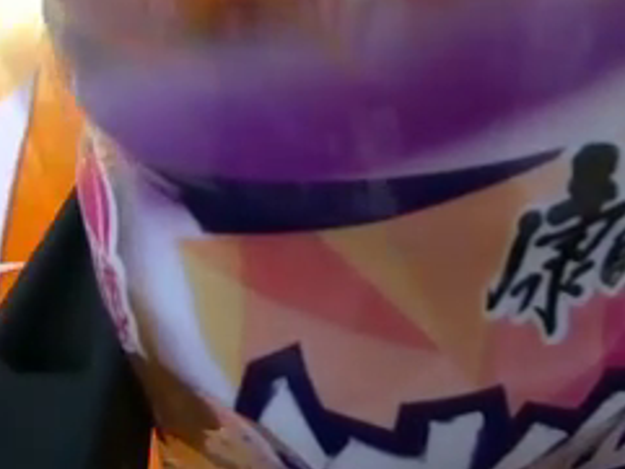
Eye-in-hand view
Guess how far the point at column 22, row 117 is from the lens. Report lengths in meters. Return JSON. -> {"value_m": 0.121}
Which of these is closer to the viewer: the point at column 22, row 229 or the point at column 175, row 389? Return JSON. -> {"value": "point at column 175, row 389"}
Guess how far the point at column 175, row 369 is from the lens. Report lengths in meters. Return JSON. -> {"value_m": 0.076}
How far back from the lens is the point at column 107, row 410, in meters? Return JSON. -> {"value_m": 0.077}
